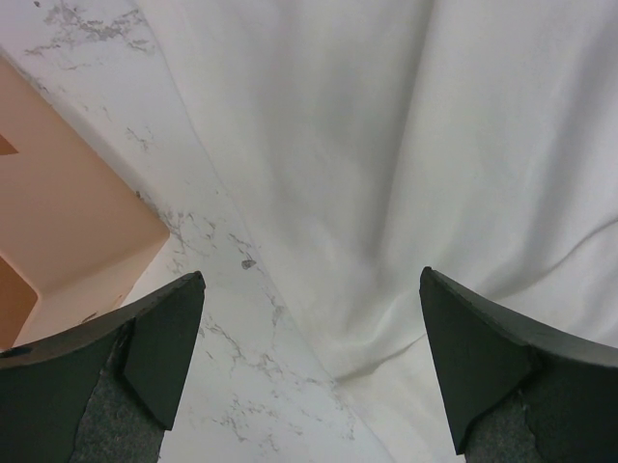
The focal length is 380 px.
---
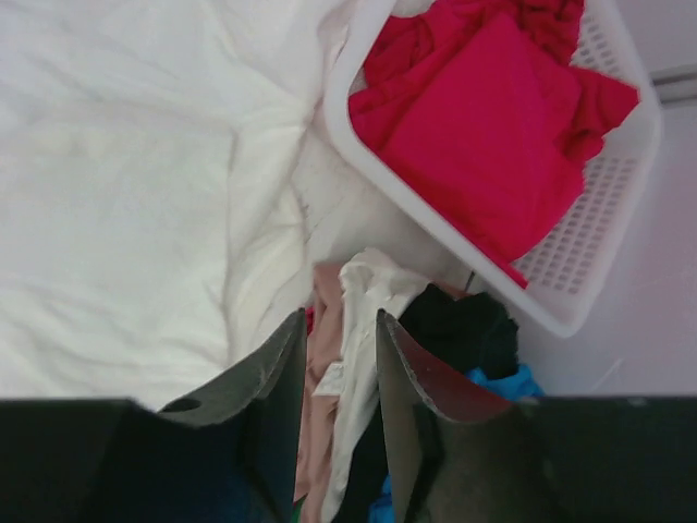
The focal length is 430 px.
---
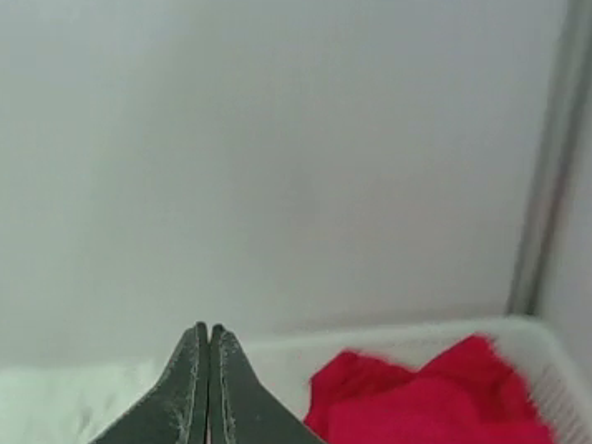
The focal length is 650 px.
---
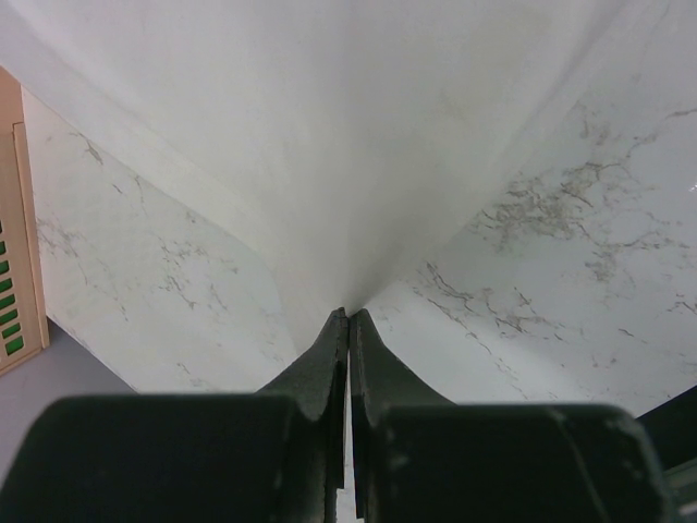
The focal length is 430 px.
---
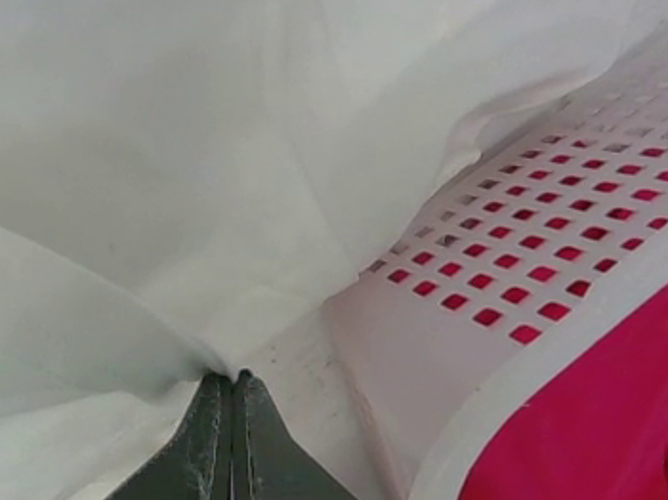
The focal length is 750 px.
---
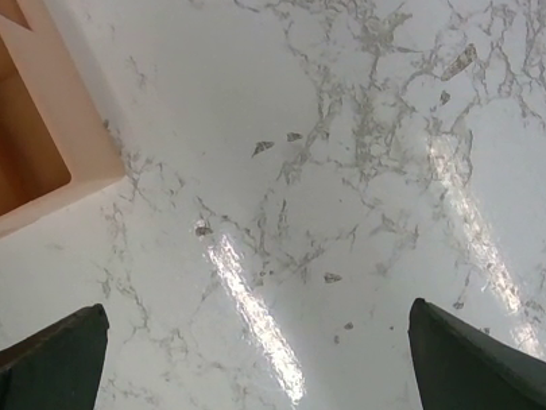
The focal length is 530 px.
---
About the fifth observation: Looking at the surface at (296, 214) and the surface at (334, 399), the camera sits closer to the surface at (296, 214).
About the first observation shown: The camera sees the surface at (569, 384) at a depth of 6.2 cm.
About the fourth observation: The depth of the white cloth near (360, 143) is 15.2 cm.
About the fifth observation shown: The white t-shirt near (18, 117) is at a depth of 18.4 cm.
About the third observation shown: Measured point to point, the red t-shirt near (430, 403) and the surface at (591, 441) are 14.2 cm apart.
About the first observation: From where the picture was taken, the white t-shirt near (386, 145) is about 18.2 cm away.
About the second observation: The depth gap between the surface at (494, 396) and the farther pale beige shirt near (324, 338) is 25.8 cm.
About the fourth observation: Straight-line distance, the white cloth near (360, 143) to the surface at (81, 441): 13.5 cm.
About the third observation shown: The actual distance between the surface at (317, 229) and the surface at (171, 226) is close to 15.1 cm.
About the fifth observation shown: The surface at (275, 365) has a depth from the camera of 28.0 cm.
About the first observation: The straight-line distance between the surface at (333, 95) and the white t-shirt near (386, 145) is 3.5 cm.
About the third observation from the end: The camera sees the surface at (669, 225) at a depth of 12.0 cm.
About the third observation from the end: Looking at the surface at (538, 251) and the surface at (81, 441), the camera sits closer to the surface at (81, 441).
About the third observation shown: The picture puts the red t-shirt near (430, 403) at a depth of 65.4 cm.
